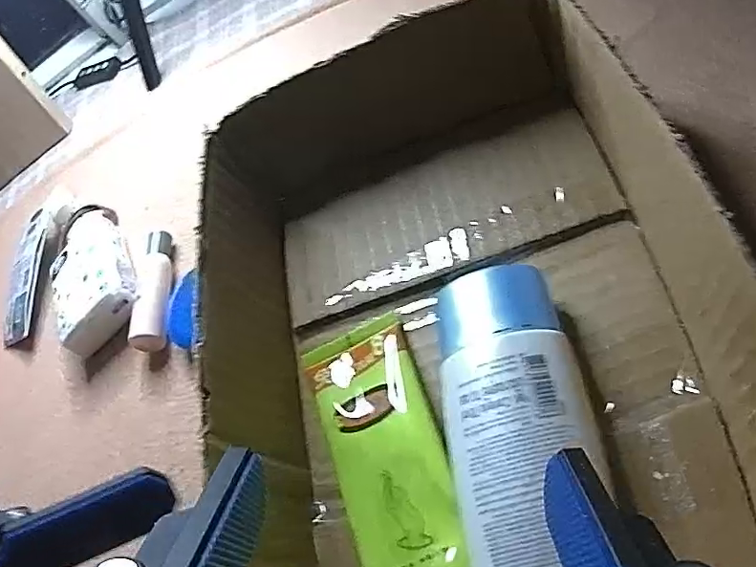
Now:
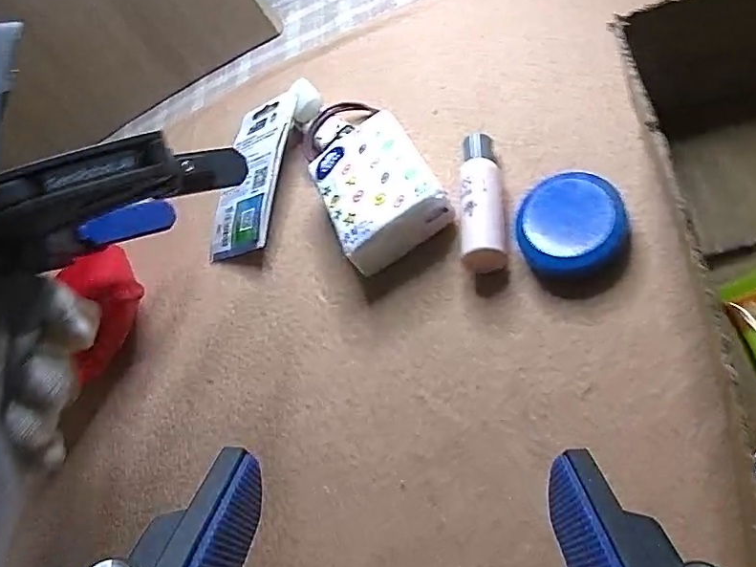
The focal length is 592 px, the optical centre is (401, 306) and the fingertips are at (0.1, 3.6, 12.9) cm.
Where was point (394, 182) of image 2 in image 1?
[89, 282]
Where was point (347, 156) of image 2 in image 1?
[68, 259]
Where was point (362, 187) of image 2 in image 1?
[70, 288]
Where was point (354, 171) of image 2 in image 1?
[68, 274]
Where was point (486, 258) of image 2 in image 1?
[146, 342]
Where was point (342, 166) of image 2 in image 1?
[64, 269]
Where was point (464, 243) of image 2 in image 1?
[132, 331]
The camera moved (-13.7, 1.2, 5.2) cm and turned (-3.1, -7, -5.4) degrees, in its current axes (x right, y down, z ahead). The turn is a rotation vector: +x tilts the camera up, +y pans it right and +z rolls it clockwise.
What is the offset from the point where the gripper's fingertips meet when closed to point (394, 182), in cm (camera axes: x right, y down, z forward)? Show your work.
In image 1: (89, 282)
Lens distortion: too large to triangulate
Depth ≈ 27.7 cm
Right of the camera = (x − centre x) × depth / focal length = (394 − 401) × 27.7 / 592 = -0.3 cm
Down from the camera = (y − centre y) × depth / focal length = (182 − 306) × 27.7 / 592 = -5.8 cm
Offset = (right, down, depth) − fingertips = (-0.3, -5.8, 27.7) − (0.1, 3.6, 12.9) = (-0.4, -9.4, 14.8) cm
Would closing now pinch that exact spot? no
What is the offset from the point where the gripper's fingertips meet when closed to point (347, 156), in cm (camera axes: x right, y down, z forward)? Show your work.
In image 1: (68, 259)
Lens distortion: too large to triangulate
Depth ≈ 30.0 cm
Right of the camera ≈ -2.8 cm
Down from the camera ≈ -7.8 cm
Offset = (right, down, depth) − fingertips = (-2.8, -7.8, 30.0) − (0.1, 3.6, 12.9) = (-2.9, -11.4, 17.1) cm
Would closing now pinch that exact spot? no
